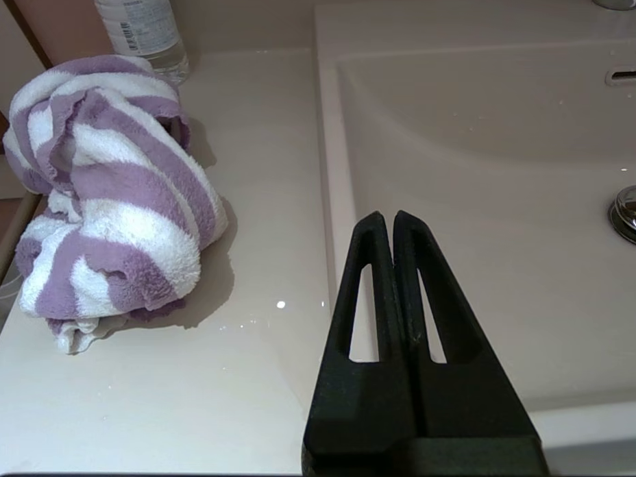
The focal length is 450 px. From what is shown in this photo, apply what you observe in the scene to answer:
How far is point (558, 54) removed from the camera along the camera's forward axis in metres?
0.398

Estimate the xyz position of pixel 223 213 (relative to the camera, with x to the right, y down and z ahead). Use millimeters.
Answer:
(-68, -18, 330)

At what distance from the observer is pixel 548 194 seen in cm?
40.3

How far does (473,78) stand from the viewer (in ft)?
1.364

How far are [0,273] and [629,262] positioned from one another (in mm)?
491

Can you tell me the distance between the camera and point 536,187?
0.409m

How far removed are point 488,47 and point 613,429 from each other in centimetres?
33.2

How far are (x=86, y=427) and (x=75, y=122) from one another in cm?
17.8

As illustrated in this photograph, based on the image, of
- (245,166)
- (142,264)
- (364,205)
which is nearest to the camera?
(142,264)

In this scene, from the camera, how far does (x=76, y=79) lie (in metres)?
0.322

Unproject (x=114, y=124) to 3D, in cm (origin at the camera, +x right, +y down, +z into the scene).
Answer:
(-12.6, -7.1, 28.7)

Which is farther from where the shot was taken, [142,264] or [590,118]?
[590,118]

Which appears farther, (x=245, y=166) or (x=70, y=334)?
(x=245, y=166)

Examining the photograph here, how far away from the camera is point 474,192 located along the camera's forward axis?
0.407 meters

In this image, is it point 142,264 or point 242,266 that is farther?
point 242,266

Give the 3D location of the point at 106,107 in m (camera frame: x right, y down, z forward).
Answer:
(-0.134, -0.083, 0.294)

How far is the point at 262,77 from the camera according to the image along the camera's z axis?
49.3cm

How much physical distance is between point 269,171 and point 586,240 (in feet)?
0.921

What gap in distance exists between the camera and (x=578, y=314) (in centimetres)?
32.0

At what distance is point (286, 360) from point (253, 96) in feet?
0.984

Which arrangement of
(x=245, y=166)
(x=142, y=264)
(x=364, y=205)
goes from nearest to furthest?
(x=142, y=264)
(x=364, y=205)
(x=245, y=166)

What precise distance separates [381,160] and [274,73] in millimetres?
173

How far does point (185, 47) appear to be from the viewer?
0.524m
